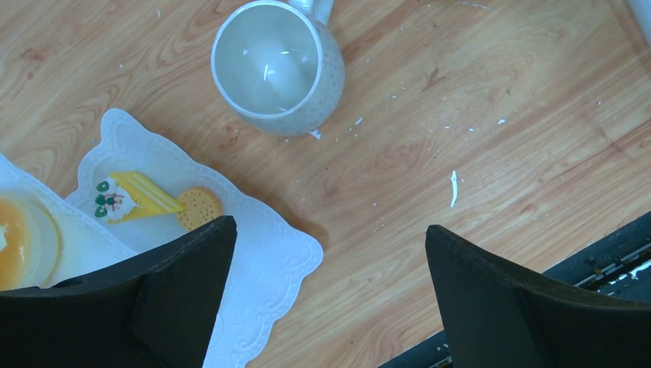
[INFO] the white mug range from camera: 11.6 in.
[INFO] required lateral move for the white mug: Left.
